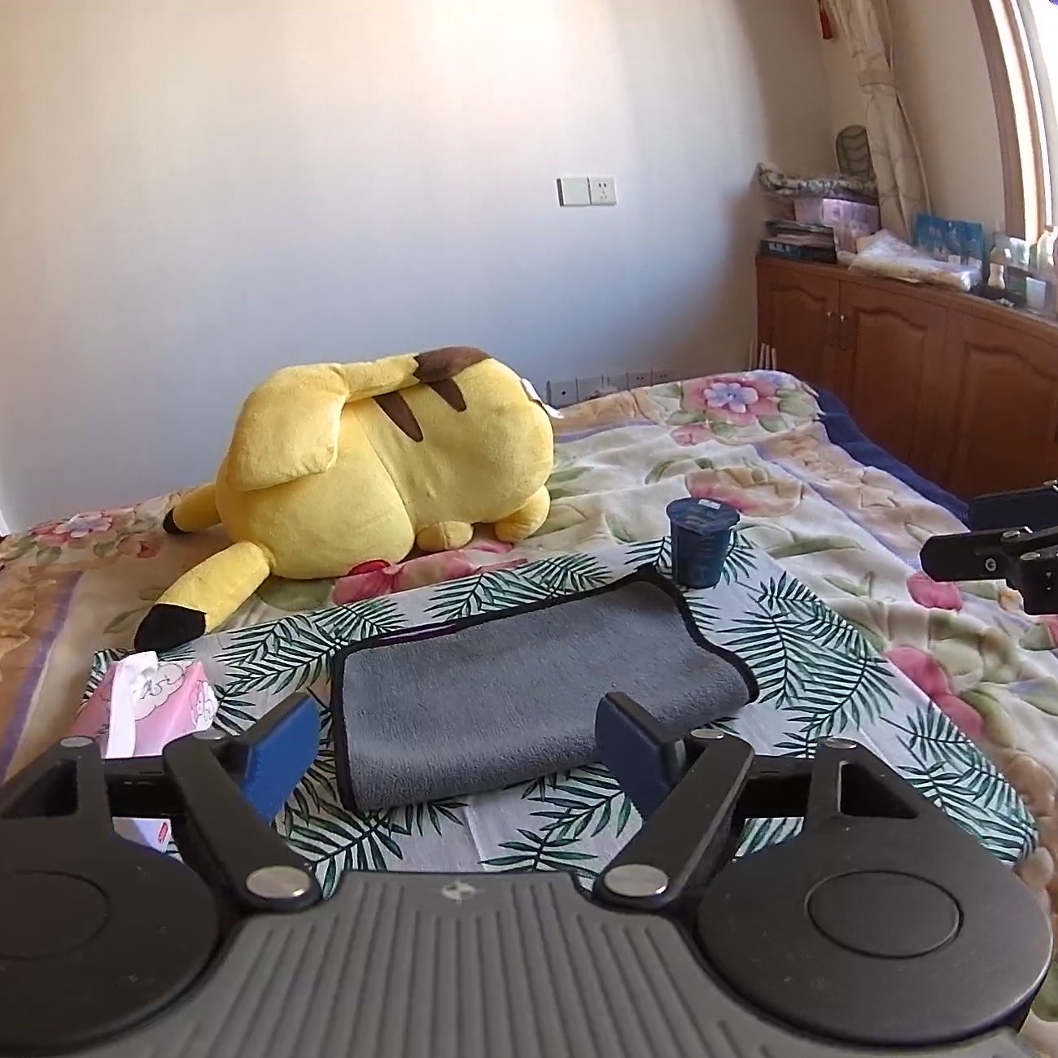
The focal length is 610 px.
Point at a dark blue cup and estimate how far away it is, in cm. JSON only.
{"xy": [697, 523], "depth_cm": 51.4}
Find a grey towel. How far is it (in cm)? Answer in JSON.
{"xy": [489, 703], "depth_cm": 43.3}
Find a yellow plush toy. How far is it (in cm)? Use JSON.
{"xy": [349, 465], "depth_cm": 61.9}
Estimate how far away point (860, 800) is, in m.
0.075
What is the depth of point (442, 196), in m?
1.392
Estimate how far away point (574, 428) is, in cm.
93.4
